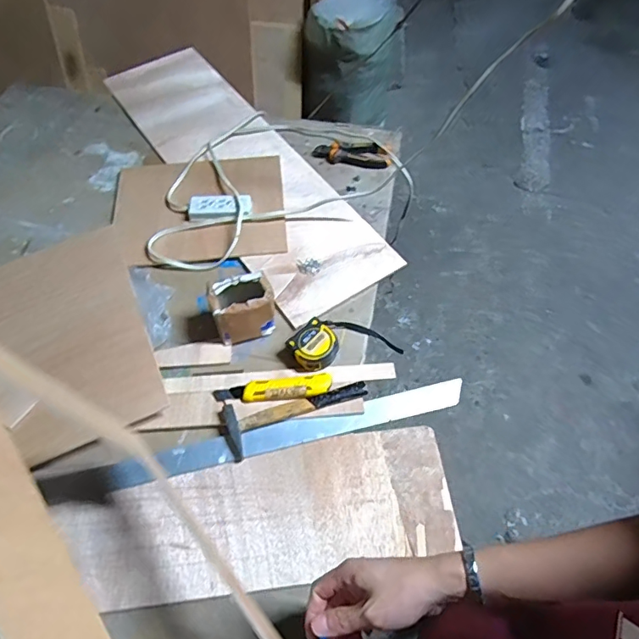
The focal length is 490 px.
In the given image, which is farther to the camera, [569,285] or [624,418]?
[569,285]

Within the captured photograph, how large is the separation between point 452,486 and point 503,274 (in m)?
0.808

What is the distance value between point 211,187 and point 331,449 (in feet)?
1.832

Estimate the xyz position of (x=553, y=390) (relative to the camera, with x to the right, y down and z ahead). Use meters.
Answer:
(0.760, 0.230, 1.591)

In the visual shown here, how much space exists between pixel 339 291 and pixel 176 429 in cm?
33.5

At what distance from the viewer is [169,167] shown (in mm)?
967

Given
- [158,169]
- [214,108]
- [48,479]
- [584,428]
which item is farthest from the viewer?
[584,428]

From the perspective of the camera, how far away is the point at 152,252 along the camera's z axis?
0.846 metres

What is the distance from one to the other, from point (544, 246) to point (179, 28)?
5.061ft

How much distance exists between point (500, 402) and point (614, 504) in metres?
0.411

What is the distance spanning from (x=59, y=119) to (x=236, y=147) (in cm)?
41.4

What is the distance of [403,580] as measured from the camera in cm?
44.7

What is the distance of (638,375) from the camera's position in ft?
5.323

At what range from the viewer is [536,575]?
0.421 meters

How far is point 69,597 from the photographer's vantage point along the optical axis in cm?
23.2

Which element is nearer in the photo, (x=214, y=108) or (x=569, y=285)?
(x=214, y=108)

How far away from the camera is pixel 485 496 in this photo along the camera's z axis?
141.1 centimetres

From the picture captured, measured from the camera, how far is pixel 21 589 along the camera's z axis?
20.9 cm

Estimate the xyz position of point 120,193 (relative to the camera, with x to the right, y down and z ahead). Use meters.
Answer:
(-0.378, -0.239, 0.932)

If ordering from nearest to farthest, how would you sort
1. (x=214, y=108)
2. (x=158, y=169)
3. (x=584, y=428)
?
(x=158, y=169) < (x=214, y=108) < (x=584, y=428)

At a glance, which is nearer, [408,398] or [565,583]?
[565,583]

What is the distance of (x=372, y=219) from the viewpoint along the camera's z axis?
36.54 inches

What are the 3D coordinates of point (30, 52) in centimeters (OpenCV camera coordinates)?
(-105.2, -97.5, 178.8)
